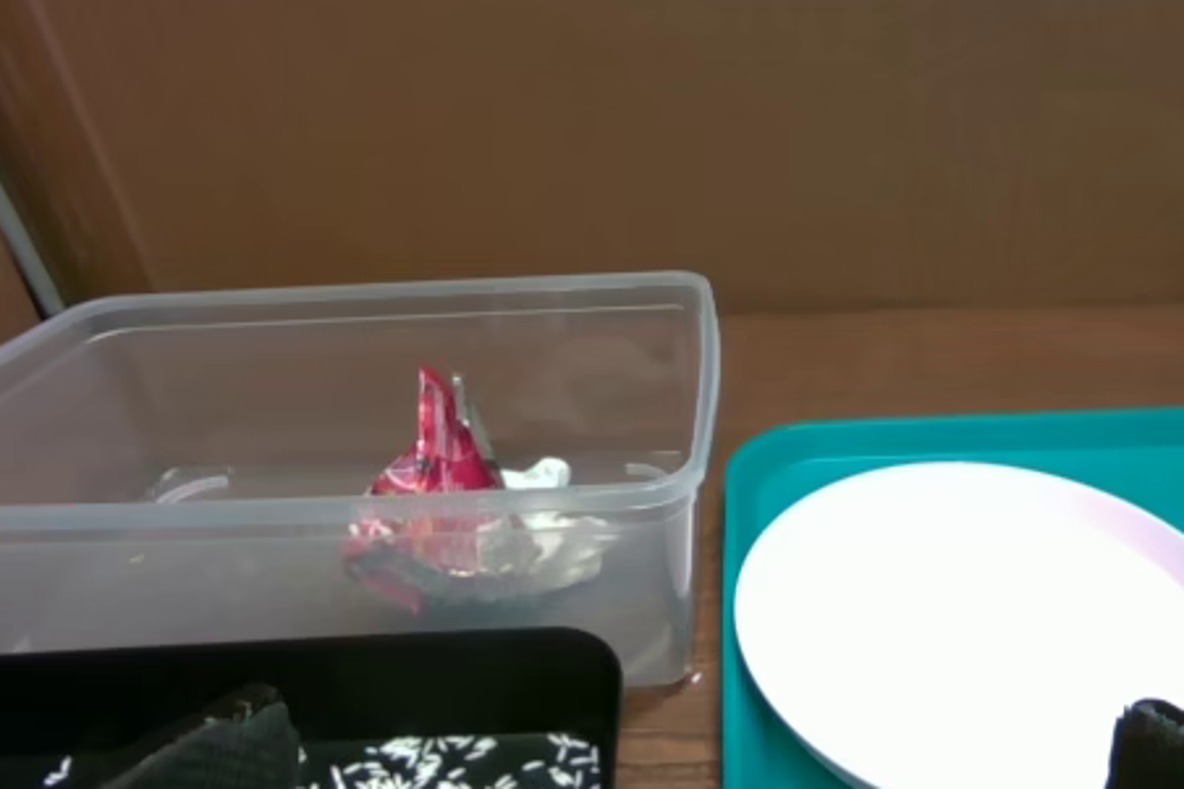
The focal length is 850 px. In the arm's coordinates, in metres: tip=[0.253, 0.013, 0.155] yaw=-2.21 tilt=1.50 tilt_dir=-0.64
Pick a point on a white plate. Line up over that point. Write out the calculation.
White plate: pixel (975, 601)
Going straight down, the gripper lands: below the image
Offset right in the image ≈ 0.101 m
Offset up in the image ≈ 0.195 m
Image right, in the arm's axes = (cos(yaw), sin(yaw)) = (cos(-2.21), sin(-2.21)) = (-0.597, -0.803)
Image up, in the arm's axes = (-sin(yaw), cos(yaw)) = (0.803, -0.597)
Move = offset right × image right + offset up × image up = 0.101 × (-0.597, -0.803) + 0.195 × (0.803, -0.597) = (0.096, -0.198) m
Goal = tip + move = (0.253, 0.013) + (0.096, -0.198) = (0.349, -0.185) m
Length of the move = √(0.096² + (-0.198)²) = 0.220 m
Lined up before moving (within 0.02 m)? 0.220 ≥ 0.02, so no
